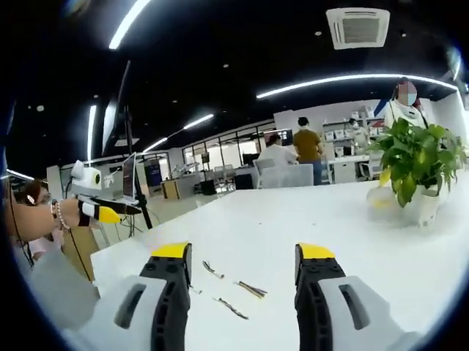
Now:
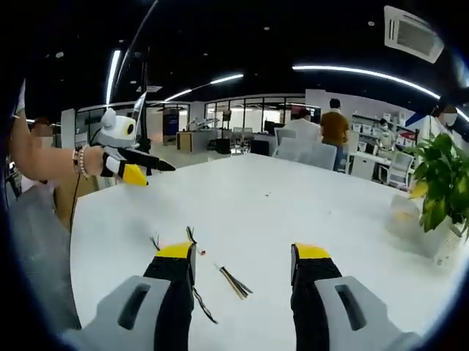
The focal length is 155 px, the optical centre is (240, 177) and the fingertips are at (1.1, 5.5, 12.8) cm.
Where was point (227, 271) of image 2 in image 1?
[245, 284]
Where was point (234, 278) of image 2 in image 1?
[251, 287]
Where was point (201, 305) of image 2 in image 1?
[232, 310]
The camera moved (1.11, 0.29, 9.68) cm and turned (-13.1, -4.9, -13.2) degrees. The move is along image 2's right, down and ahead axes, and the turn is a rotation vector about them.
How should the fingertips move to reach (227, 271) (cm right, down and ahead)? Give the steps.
Same point in image 1: (245, 284)
Lens distortion: too large to triangulate
Depth ≈ 21.7 cm
Right of the camera ≈ -2.2 cm
Down from the camera ≈ 15.2 cm
From the fingertips = (right, down, depth) - fingertips = (-2.2, 15.2, 21.7) - (1.1, 5.5, 12.8) = (-3.3, 9.7, 8.9) cm
If I closed now, would that point be between the fingertips? no
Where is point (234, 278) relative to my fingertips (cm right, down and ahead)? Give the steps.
Same point in image 1: (251, 287)
Lens distortion: too large to triangulate
Depth ≈ 20.5 cm
Right of the camera ≈ -1.0 cm
Down from the camera ≈ 15.9 cm
From the fingertips = (right, down, depth) - fingertips = (-1.0, 15.9, 20.5) - (1.1, 5.5, 12.8) = (-2.1, 10.4, 7.7) cm
If I closed now, would that point be between the fingertips? no
